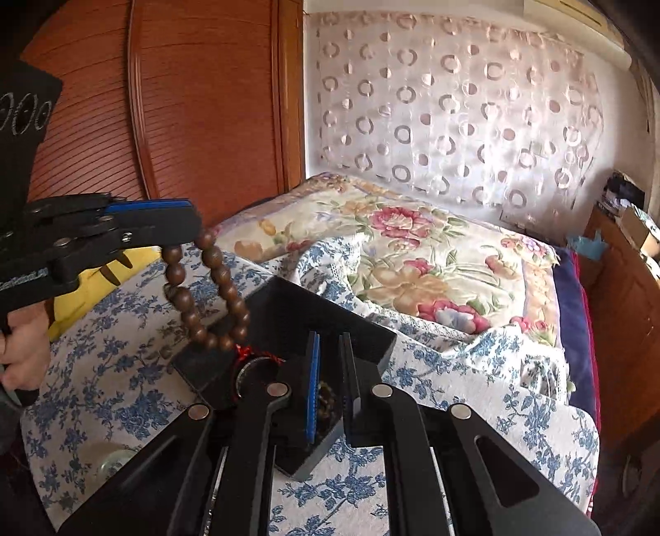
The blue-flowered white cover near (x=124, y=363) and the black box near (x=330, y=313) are 25 cm apart.
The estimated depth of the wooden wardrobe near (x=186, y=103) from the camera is 66 cm.
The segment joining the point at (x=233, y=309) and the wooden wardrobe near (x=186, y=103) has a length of 95 cm.
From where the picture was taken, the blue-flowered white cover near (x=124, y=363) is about 21 cm away.
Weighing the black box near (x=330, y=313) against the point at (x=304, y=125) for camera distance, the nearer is the black box near (x=330, y=313).
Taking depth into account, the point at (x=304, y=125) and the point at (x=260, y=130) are 117 cm apart.
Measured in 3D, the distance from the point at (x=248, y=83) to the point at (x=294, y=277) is 92 cm.
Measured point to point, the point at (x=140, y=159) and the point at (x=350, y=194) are 96 cm apart.
